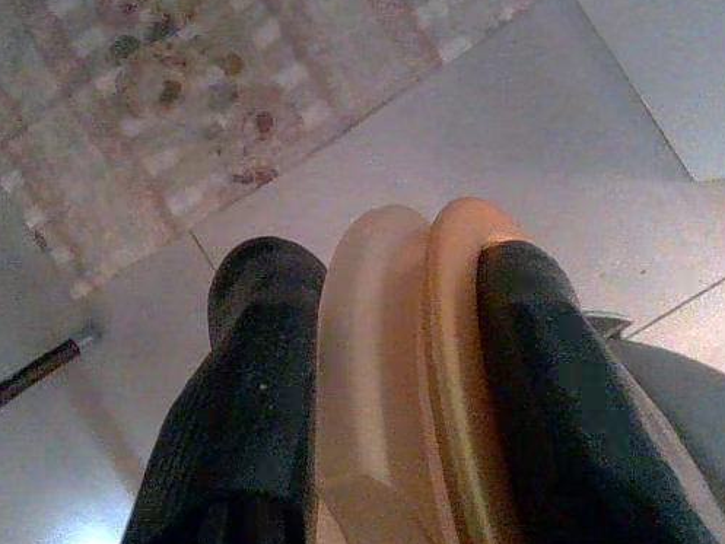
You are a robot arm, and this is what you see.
Input: the depth at the patterned mat located at [187, 59]?
Output: 64.3 cm from the camera.
Input: In terms of distance from the camera, does the point at [340, 127] exceed the point at [412, 483]? True or false?
Output: true
Input: Report the depth value at the point at [333, 61].
Output: About 63.4 cm from the camera.
Input: how far away is the point at [234, 190] from the camera in this shot
Output: Depth: 65.3 cm.
Input: Looking at this photo, would you say the point at [194, 136] is nearer to the camera than the point at [473, 218]? True or false?
Output: false
Input: Based on this photo, what's the distance between the patterned mat located at [187, 59] and the point at [234, 190]?
Output: Around 15.5 cm.
Input: What's the distance to the point at [47, 231] from the camera position?
Output: About 66.8 cm.
